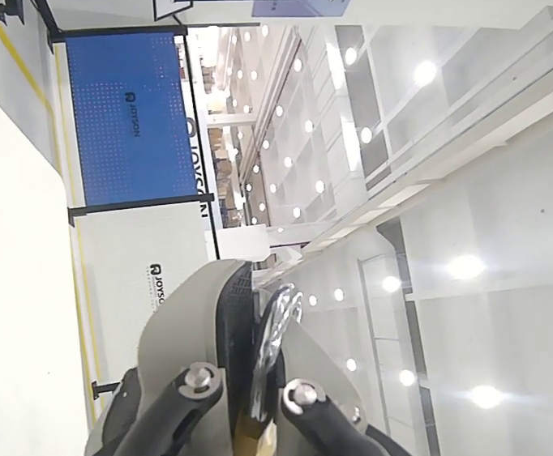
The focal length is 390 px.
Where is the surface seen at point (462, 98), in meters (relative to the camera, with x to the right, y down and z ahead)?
(2.191, -1.512, 4.910)

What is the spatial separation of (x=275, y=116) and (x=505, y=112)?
3.578 metres

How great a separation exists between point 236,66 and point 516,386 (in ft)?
19.032

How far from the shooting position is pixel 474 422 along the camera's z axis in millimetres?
4718

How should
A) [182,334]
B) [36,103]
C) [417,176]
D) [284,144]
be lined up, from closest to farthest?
[182,334] → [36,103] → [417,176] → [284,144]

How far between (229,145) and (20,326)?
664.1cm

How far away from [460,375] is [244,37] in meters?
5.549

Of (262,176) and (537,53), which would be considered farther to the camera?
(262,176)

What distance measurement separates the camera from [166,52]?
354.7cm

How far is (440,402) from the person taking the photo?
515.5 cm

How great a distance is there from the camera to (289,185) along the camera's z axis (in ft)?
23.671

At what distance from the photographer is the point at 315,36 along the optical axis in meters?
5.884

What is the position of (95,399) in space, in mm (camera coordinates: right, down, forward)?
(-1385, 1289, 2696)

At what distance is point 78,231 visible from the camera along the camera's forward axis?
3116 mm

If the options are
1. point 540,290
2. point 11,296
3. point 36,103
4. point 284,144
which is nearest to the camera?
point 11,296

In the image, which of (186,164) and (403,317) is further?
(403,317)

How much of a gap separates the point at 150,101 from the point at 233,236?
3317 millimetres

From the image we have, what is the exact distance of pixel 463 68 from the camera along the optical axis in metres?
4.917

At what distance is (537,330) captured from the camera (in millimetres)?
4289

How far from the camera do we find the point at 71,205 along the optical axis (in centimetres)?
317.9

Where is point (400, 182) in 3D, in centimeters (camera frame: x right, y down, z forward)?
(159.8, -56.9, 520.8)

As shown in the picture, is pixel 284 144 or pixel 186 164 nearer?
pixel 186 164

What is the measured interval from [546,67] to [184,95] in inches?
146.30
